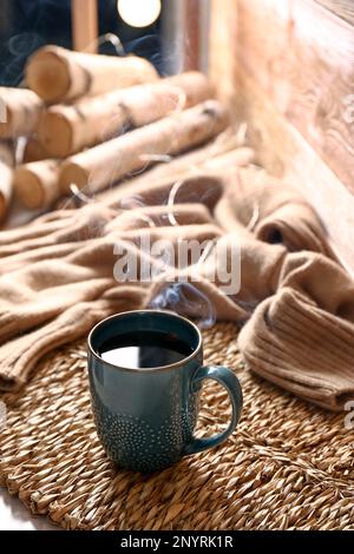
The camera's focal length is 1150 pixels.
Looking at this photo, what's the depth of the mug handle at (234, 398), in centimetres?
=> I'd say 88 centimetres.
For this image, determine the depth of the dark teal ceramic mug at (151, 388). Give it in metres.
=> It's roughly 0.87 metres from the lens.
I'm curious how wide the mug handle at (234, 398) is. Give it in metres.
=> I'd put it at 0.04 metres.
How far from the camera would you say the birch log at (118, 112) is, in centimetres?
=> 127 centimetres from the camera.
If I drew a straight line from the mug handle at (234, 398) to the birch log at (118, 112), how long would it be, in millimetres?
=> Around 488 millimetres.
